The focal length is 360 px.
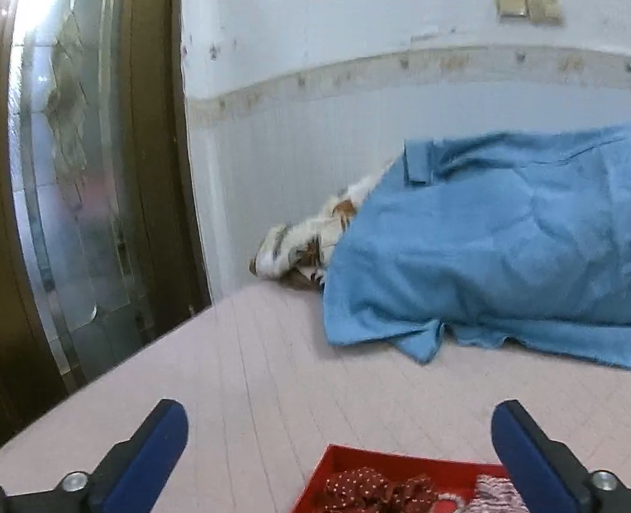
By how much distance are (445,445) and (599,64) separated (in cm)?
92.3

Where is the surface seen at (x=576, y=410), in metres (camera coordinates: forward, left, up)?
(0.316, -0.307, -0.173)

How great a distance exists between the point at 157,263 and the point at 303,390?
0.754 metres

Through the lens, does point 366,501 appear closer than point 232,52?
Yes

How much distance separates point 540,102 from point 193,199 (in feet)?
3.362

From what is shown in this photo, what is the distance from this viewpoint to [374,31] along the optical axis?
0.841 meters

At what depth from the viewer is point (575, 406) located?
32.3 cm

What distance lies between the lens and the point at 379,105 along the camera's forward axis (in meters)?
0.883

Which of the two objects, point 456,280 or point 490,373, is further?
point 456,280

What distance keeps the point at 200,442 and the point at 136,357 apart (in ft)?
0.944

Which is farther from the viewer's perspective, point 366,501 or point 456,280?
point 456,280

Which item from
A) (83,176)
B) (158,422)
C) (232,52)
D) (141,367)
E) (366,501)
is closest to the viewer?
(158,422)

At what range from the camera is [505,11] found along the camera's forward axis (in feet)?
2.203

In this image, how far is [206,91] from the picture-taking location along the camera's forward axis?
110.8cm

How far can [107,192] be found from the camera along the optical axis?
0.858 m

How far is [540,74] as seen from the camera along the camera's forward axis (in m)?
0.678

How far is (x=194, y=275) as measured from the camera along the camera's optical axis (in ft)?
3.762

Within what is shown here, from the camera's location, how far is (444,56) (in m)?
0.777

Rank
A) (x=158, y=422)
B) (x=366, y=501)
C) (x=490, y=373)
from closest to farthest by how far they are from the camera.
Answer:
(x=158, y=422) < (x=366, y=501) < (x=490, y=373)

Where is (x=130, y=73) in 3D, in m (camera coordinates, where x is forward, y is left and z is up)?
(0.882, 0.552, 0.556)

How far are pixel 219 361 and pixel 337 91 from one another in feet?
2.490

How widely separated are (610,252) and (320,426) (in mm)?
490

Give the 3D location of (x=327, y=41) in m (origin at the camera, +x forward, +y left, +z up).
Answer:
(0.907, -0.023, 0.616)
